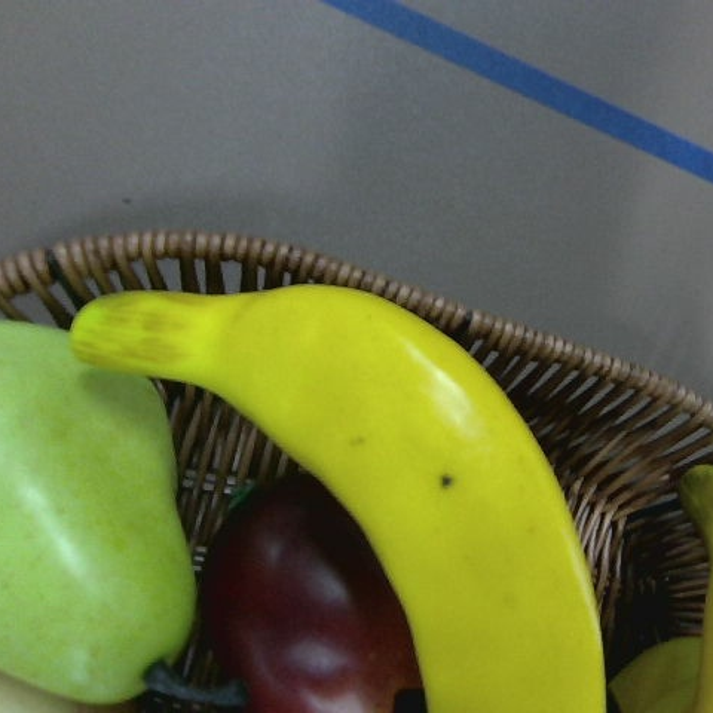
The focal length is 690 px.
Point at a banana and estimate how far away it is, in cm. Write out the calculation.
Location: (361, 389)
Edge pixels: (214, 295), (604, 687)
Apparent size = √((604 - 214)² + (687 - 295)²) = 553 px
True size ≈ 10.8 cm
Depth = focal length × true size / apparent size = 690 × 10.8 / 553 = 13.5 cm
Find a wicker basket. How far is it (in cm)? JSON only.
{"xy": [618, 430], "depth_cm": 21.2}
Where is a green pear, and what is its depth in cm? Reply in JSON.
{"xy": [80, 580], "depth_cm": 13.0}
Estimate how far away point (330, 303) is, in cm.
13.2
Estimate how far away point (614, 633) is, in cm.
22.9
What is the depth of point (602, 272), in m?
0.239
